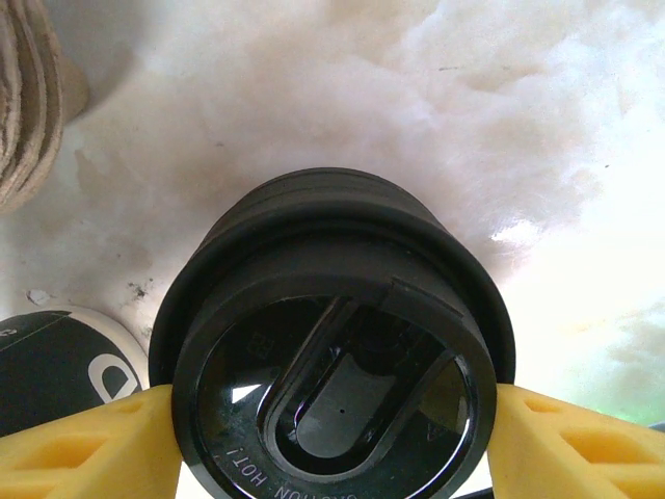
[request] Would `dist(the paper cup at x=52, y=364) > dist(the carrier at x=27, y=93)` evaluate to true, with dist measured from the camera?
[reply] yes
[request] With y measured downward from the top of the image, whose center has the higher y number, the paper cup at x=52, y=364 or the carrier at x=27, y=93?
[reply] the paper cup
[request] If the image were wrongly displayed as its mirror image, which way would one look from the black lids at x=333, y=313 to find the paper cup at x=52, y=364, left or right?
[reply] right
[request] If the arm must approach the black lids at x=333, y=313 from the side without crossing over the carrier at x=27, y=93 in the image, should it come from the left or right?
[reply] right
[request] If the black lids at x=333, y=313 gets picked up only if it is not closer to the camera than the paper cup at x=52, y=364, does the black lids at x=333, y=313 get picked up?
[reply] no
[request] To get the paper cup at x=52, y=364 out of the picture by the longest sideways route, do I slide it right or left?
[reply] right
